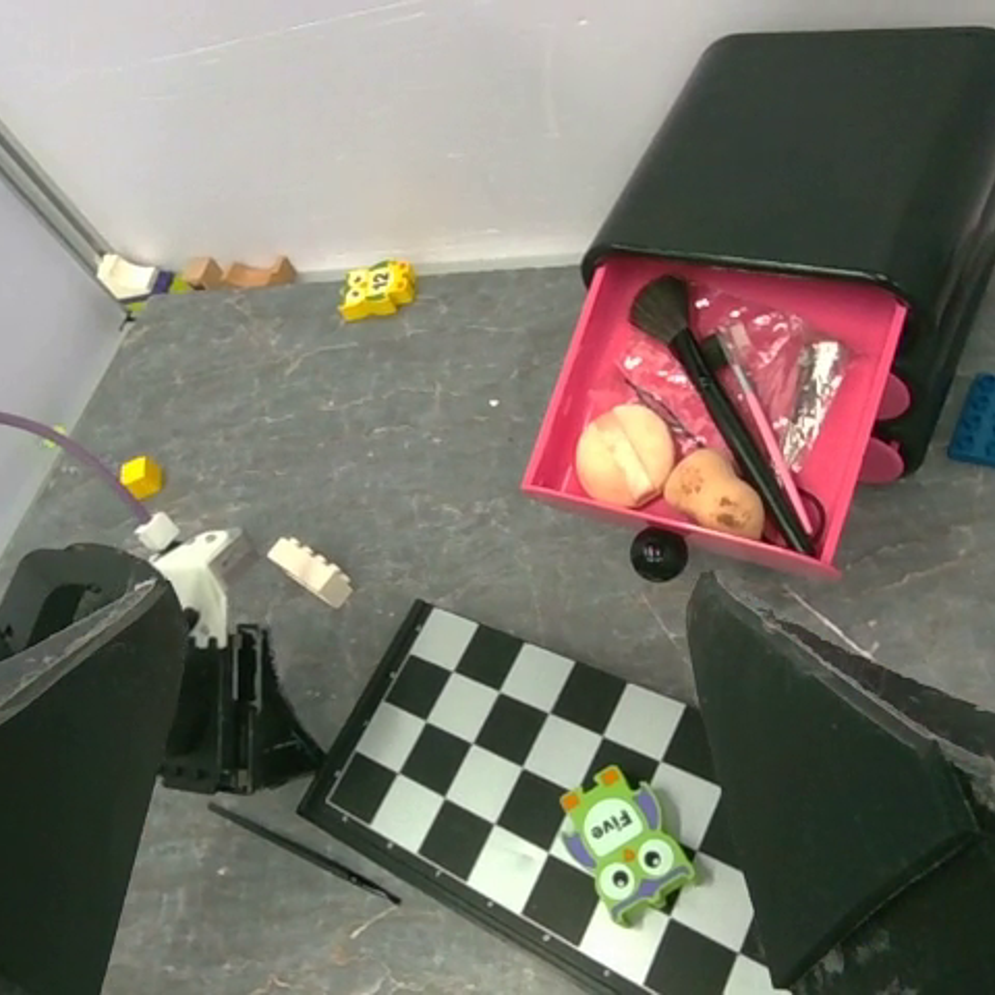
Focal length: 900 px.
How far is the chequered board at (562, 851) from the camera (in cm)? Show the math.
True span ≈ 15.4 cm
Edge pixels: (512, 939), (653, 693)
Span in the image = √((653 - 512)² + (939 - 693)²) = 284 px
Depth = focal length × true span / span in the image = 900 × 15.4 / 284 = 48.8 cm
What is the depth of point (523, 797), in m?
0.511
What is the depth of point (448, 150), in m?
0.753
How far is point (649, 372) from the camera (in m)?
0.527
